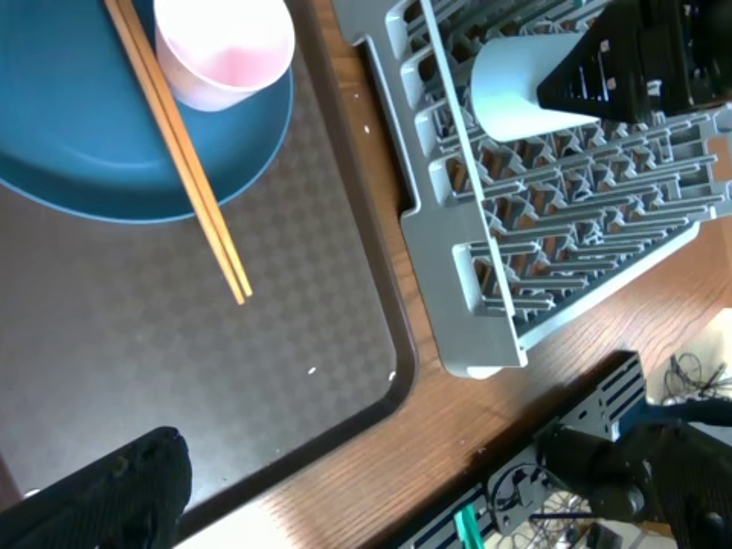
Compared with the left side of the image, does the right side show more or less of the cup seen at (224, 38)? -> less
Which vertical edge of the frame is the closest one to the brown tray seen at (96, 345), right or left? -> left
